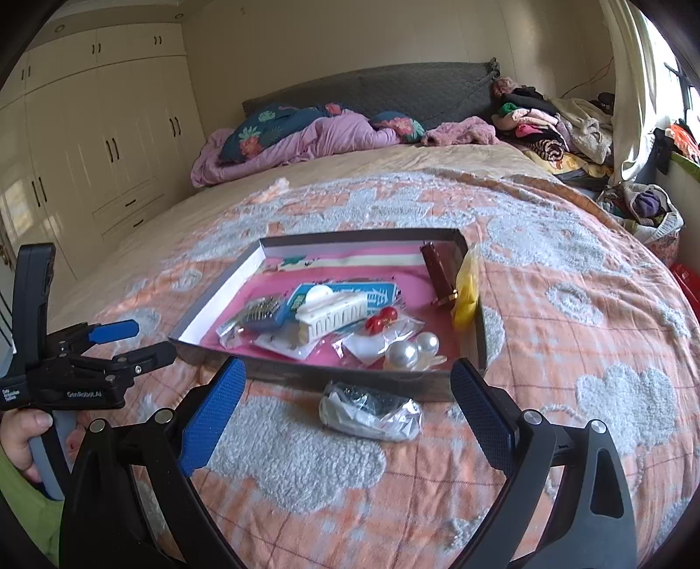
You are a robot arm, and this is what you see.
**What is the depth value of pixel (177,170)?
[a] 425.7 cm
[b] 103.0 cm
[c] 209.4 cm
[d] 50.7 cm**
c

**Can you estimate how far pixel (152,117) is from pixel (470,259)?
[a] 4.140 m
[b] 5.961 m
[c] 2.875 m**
c

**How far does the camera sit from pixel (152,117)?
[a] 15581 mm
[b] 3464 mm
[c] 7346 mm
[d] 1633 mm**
d

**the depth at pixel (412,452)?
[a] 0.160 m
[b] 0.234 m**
a

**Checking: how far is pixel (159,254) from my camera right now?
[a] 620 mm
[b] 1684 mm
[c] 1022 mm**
a

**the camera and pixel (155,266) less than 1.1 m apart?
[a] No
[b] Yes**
b

